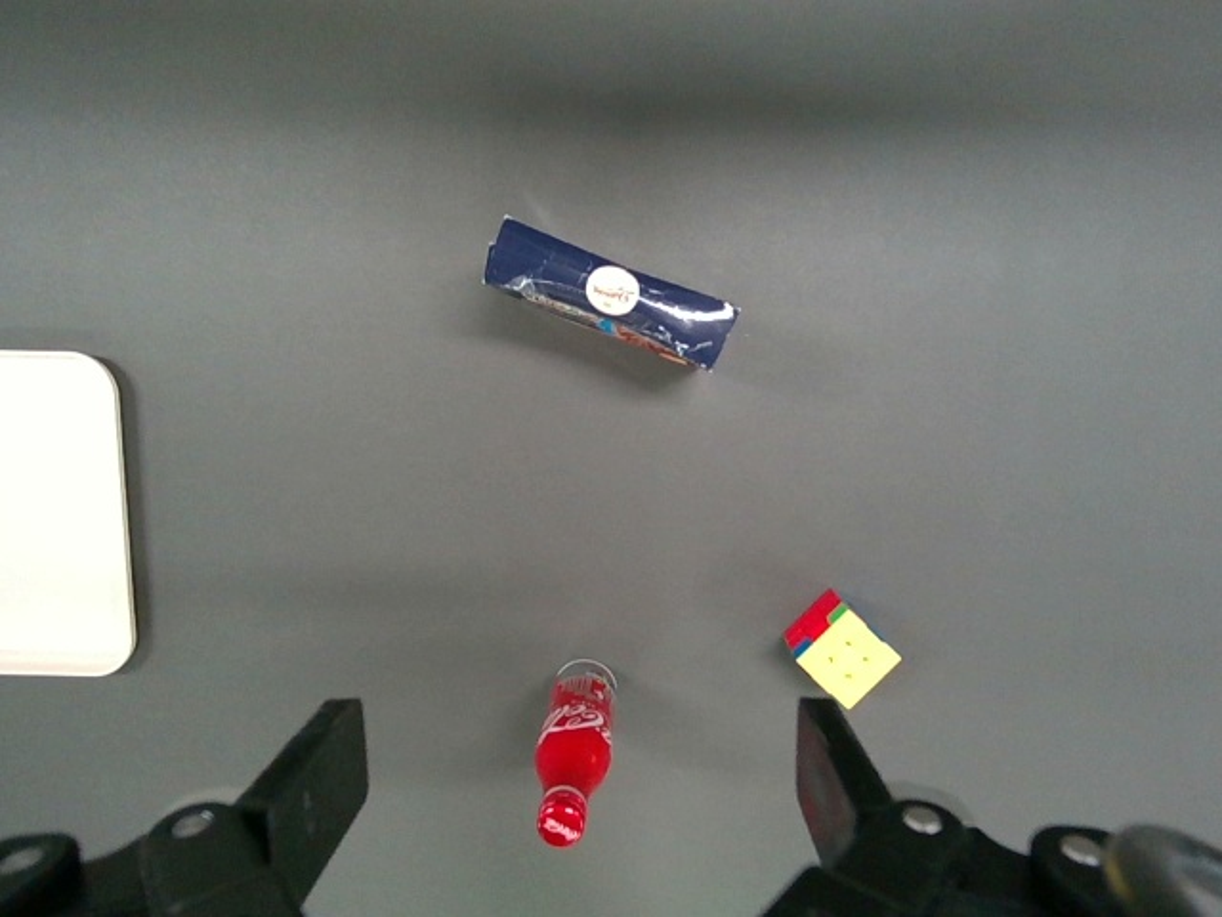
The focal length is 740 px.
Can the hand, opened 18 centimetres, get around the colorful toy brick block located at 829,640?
Yes

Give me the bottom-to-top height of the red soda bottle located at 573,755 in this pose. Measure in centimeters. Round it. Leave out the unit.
17

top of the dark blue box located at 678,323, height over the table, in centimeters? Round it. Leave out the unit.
13

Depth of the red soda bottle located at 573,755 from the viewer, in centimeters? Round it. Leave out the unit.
49

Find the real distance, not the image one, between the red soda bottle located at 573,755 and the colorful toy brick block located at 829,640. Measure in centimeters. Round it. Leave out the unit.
21

